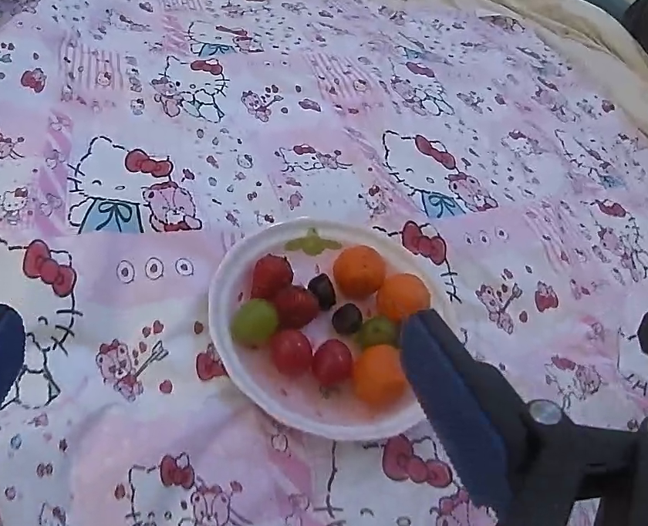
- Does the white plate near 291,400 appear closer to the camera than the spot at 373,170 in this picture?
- Yes.
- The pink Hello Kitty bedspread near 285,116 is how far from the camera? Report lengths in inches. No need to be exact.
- 21 inches.
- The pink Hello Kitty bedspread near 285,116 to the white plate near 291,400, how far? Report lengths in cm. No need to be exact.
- 34 centimetres.
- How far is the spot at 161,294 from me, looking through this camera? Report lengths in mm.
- 334 millimetres.
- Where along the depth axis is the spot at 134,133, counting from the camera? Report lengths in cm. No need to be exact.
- 44 centimetres.
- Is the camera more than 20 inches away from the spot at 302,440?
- No.
